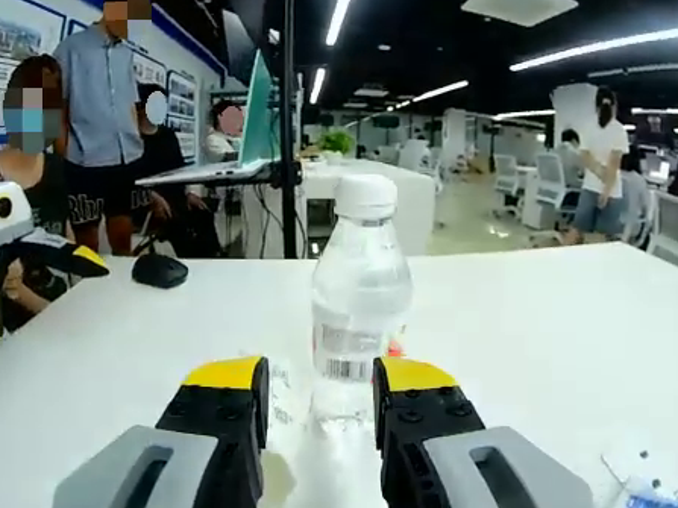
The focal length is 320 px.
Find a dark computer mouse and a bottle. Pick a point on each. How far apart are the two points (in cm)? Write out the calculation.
Dark computer mouse: at (155, 270), depth ~ 43.4 cm
Bottle: at (361, 279), depth ~ 16.0 cm
Offset across the image ~ 27.1 cm
Depth offset = 43.4 - 16.0 = 27.4 cm
Distance = sqrt(offset across the image**2 + depth offset**2) = sqrt(27.1**2 + 27.4**2) = 38.5 cm
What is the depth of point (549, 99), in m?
4.173
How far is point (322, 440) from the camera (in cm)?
19.2
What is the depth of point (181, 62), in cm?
335.4
